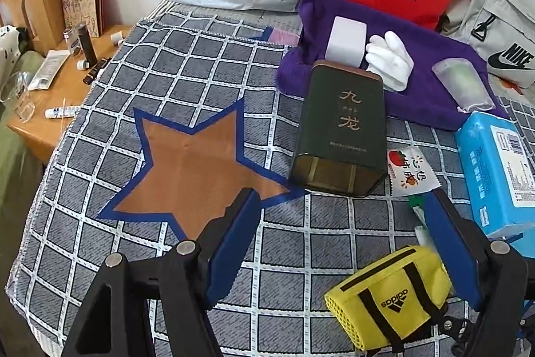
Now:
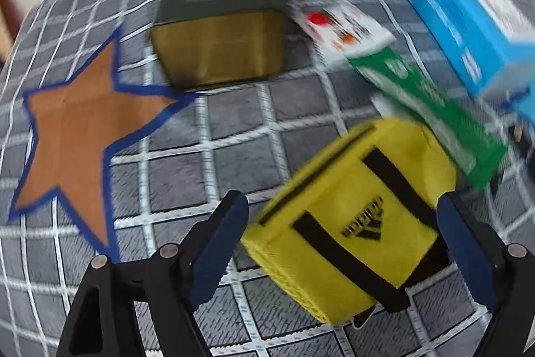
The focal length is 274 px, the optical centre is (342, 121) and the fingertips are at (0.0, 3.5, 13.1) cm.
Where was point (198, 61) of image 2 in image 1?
[311, 168]
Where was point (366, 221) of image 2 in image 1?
[396, 300]
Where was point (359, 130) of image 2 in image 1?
[406, 250]
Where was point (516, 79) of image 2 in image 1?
[512, 231]
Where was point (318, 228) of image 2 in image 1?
[370, 298]
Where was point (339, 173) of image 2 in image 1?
[391, 271]
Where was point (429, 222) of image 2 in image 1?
[427, 310]
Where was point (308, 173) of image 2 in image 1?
[373, 267]
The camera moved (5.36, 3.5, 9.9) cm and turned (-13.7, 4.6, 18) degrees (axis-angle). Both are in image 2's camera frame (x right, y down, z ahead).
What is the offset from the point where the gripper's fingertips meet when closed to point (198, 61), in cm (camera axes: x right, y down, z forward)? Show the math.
Match in image 1: (311, 168)
Lens distortion: too large to triangulate
Depth ≈ 14.3 cm
Right of the camera ≈ -8.5 cm
Down from the camera ≈ -3.5 cm
From the fingertips = (right, down, depth) − fingertips = (-8.5, -3.5, 14.3) − (0.0, 3.5, 13.1) = (-8.5, -7.0, 1.2) cm
Between the fingers? no
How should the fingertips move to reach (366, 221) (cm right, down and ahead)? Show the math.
Match in image 1: (396, 300)
Lens distortion: too large to triangulate
Depth ≈ 12.5 cm
Right of the camera ≈ 1.2 cm
Down from the camera ≈ 4.8 cm
From the fingertips = (right, down, depth) − fingertips = (1.2, 4.8, 12.5) − (0.0, 3.5, 13.1) = (1.2, 1.3, -0.6) cm
Between the fingers? maybe
